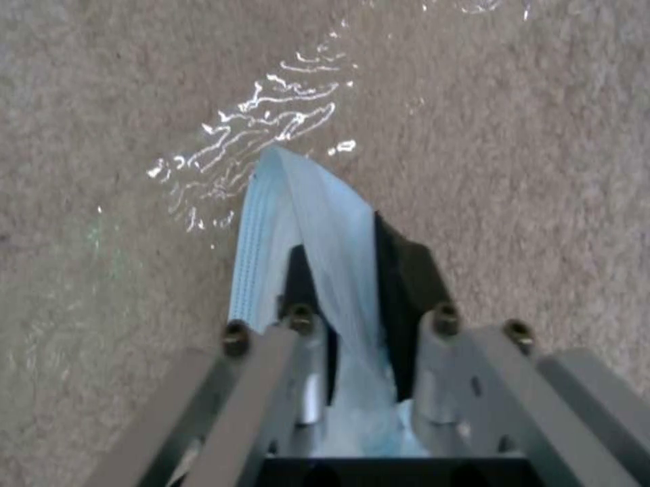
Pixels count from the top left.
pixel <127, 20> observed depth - 13.1 centimetres
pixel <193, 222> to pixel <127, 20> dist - 6.5 centimetres
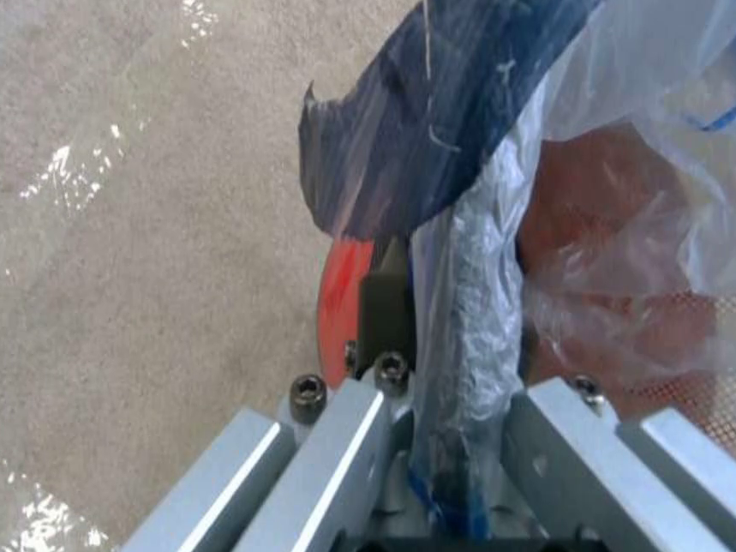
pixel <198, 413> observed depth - 36.1 centimetres
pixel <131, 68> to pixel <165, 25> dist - 4.8 centimetres
